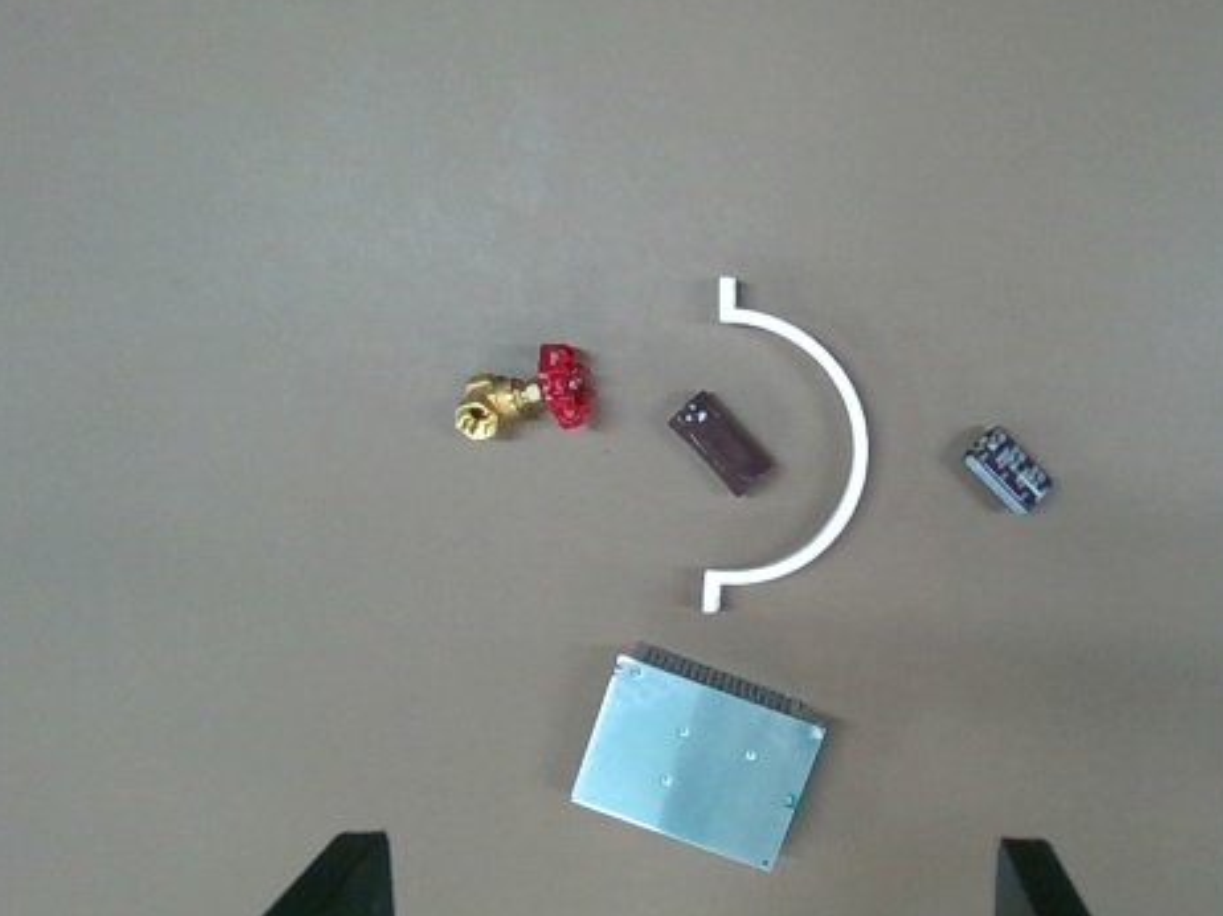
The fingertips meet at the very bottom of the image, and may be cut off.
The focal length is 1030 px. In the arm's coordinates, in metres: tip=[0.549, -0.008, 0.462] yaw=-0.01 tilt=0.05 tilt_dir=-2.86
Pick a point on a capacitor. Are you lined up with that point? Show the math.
Capacitor: pixel (721, 448)
Going straight down, the gripper lands at: (777, 529)
Offset right in the picture ≈ -0.032 m
Offset up in the picture ≈ 0.052 m
Picture right, in the arm's axes = (cos(yaw), sin(yaw)) = (cos(-0.01), sin(-0.01)) = (1.000, -0.010)
Picture up, in the arm's axes = (-sin(yaw), cos(yaw)) = (0.010, 1.000)
Move = offset right · picture right + offset up · picture up = -0.032 · (1.000, -0.010) + 0.052 · (0.010, 1.000) = (-0.031, 0.052) m
Target = tip + move = (0.549, -0.008) + (-0.031, 0.052) = (0.518, 0.044) m
Length of the move = √((-0.031)² + 0.052²) = 0.061 m
Lined up (within 0.02 m)? 0.061 ≥ 0.02, so no
